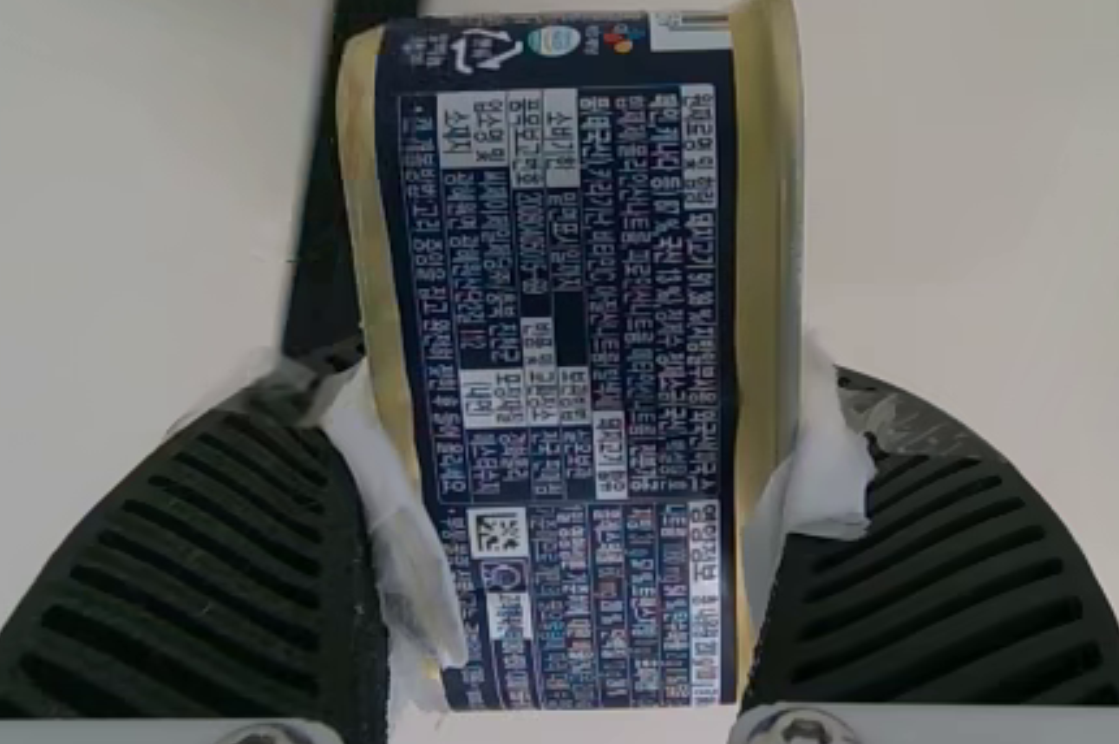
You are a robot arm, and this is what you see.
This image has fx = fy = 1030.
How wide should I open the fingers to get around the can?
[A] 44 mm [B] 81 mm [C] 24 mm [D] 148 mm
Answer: A
